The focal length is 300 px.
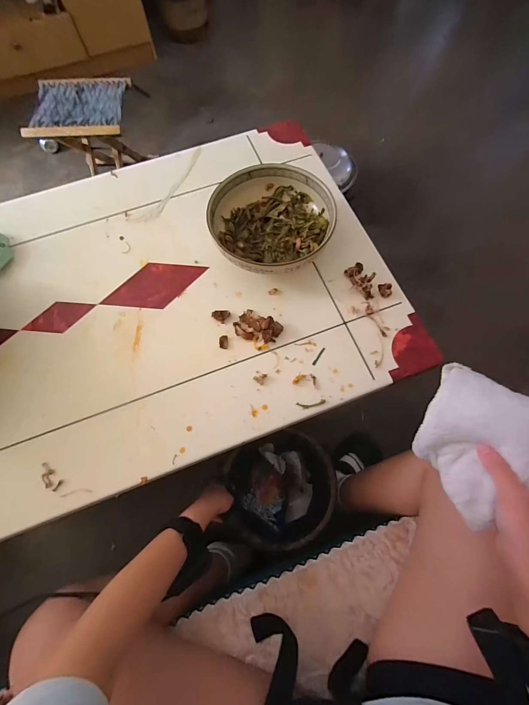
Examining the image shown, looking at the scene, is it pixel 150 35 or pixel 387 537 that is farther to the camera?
pixel 150 35

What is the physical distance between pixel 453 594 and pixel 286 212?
2.062 feet

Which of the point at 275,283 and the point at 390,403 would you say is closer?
the point at 275,283

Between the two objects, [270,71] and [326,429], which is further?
[270,71]

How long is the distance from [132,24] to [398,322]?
1.686 metres

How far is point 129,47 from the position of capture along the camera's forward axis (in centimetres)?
129.1

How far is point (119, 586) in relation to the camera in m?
0.347

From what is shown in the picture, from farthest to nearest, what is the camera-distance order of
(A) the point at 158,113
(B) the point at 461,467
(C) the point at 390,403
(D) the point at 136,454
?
(A) the point at 158,113
(C) the point at 390,403
(D) the point at 136,454
(B) the point at 461,467

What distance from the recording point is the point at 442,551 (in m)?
0.403

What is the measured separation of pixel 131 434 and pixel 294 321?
12.89 inches

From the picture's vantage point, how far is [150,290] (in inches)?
21.83

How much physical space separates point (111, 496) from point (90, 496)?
0.100 ft

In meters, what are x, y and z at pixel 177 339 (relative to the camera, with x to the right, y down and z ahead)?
(-0.151, -0.023, 0.525)

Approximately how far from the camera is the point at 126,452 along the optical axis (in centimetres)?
46.9

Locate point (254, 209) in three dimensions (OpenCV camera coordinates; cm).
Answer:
(-1.8, -27.3, 57.5)

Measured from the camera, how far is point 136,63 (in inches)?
51.33

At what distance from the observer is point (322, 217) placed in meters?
0.554

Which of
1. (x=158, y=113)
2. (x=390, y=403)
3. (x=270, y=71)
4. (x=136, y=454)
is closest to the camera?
(x=136, y=454)

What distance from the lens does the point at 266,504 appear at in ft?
2.249

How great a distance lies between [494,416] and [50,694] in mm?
459

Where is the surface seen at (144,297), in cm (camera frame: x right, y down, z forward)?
(-21.9, -10.0, 54.8)

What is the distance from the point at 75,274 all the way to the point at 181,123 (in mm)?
1067

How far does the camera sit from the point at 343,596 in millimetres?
477
